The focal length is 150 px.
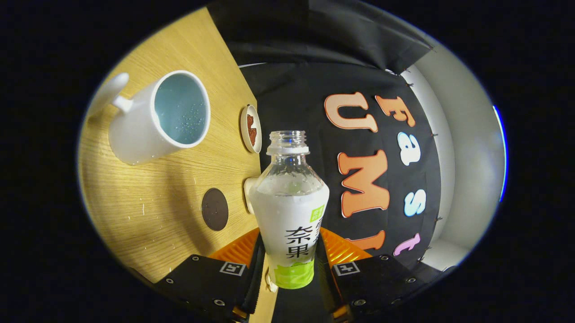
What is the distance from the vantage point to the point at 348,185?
2.045 ft

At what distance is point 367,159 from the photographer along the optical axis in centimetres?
64.8

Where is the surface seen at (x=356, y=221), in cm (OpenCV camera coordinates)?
(30.6, 29.6, 60.4)

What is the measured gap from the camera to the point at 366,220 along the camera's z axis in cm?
60.5

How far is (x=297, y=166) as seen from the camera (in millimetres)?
98

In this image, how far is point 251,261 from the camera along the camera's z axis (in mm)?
78

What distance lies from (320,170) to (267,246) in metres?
0.563

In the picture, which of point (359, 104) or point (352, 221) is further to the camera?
point (359, 104)

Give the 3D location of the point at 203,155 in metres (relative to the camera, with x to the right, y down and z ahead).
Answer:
(-0.201, -0.031, 0.294)

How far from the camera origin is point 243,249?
0.093 m

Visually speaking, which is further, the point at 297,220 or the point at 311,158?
the point at 311,158

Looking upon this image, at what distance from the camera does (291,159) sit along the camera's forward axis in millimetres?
96

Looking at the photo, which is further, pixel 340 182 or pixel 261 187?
pixel 340 182

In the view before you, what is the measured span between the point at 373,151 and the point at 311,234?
2.324ft

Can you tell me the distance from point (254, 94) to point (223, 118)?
44.8 cm

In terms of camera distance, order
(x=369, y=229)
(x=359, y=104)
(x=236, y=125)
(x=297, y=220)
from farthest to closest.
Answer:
(x=359, y=104), (x=369, y=229), (x=236, y=125), (x=297, y=220)

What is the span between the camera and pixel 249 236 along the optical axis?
0.115m

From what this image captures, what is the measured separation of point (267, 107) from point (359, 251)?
0.788 metres

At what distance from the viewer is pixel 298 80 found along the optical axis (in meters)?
0.745

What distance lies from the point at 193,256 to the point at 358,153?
28.62 inches

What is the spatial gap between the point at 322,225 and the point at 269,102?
766 millimetres

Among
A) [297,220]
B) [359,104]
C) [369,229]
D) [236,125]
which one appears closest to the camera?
[297,220]

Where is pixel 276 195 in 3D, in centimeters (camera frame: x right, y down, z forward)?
(-0.9, 1.9, 8.7)
